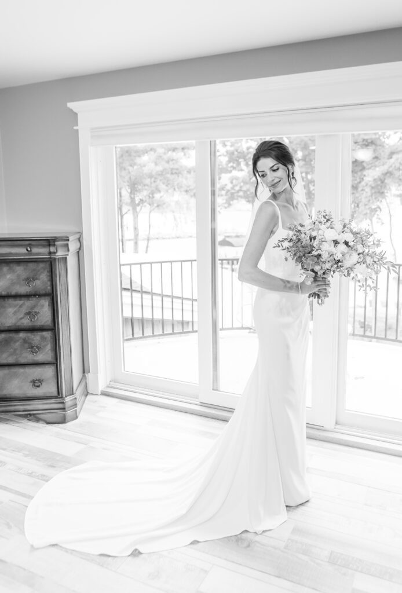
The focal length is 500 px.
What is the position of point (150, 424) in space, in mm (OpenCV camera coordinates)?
(-347, 885, 3455)

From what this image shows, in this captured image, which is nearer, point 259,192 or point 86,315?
point 259,192

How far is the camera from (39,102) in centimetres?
378

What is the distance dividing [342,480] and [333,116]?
6.67ft

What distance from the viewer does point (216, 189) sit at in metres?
3.38

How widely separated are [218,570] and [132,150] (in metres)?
2.80

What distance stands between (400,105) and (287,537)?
2244 millimetres

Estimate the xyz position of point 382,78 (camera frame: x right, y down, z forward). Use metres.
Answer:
(0.96, -1.16, 2.64)

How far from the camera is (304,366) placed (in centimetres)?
246

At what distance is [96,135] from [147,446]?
219cm

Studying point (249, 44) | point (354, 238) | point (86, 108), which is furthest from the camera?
point (86, 108)

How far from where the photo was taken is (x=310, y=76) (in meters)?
2.79

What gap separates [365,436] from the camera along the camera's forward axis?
10.3 ft

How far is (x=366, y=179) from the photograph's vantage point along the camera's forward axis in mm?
2969

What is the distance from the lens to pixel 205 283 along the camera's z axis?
351cm

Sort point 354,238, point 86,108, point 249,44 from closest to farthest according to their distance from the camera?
point 354,238 → point 249,44 → point 86,108

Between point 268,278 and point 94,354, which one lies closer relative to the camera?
point 268,278

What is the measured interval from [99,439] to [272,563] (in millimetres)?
1512

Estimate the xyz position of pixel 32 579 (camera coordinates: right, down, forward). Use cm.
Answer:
(-68, 114, 200)

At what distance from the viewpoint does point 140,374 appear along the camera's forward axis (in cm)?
399

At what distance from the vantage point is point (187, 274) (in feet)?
12.1

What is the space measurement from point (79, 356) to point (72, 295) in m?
0.51
